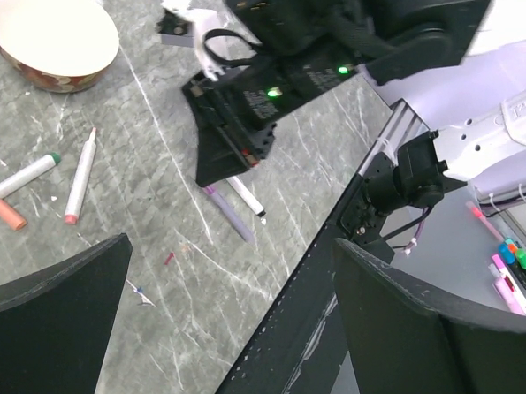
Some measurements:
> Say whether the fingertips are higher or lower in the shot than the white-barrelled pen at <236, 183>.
The fingertips are lower in the shot.
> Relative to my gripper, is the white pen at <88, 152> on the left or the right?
From what I can see, left.
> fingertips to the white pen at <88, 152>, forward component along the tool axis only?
19.2 cm.
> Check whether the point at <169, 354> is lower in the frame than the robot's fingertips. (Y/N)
Y.
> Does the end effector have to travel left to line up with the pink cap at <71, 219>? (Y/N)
Y.
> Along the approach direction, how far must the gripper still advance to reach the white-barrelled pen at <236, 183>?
About 22.1 cm, forward only.
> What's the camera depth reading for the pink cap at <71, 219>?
It's roughly 33.4 cm from the lens.
